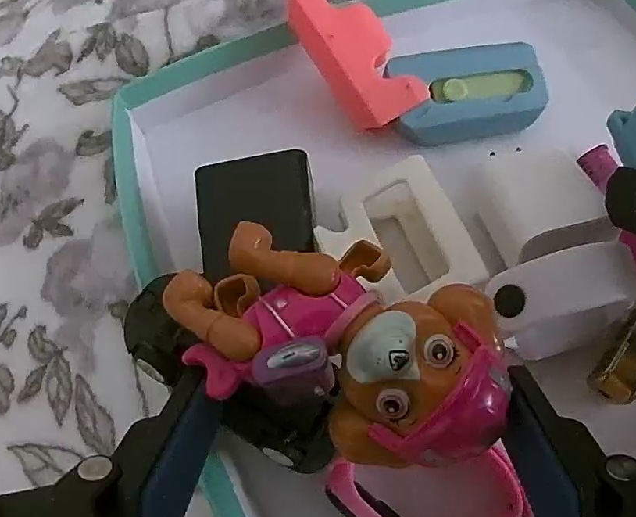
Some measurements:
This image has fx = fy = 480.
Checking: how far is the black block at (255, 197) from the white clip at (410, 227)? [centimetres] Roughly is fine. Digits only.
5
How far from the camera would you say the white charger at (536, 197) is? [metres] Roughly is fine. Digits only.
0.15
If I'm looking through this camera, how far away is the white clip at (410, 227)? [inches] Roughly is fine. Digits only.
6
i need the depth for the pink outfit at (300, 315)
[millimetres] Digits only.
107
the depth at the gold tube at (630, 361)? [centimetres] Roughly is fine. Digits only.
13
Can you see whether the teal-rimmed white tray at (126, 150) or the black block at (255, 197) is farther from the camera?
teal-rimmed white tray
